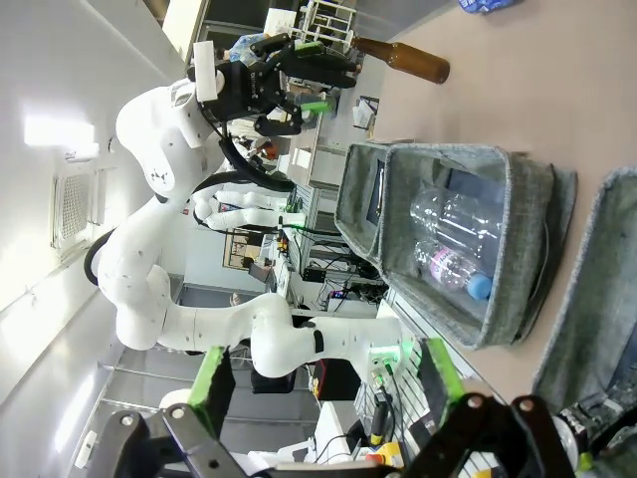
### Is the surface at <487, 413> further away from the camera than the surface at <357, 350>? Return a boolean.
false

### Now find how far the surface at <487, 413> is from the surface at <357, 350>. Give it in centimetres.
84.2

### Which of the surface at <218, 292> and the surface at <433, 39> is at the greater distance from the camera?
surface at <218, 292>

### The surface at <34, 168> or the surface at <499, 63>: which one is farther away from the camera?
surface at <34, 168>

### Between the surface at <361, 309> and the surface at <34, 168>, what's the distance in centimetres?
258.6

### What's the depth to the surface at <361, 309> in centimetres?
262.3

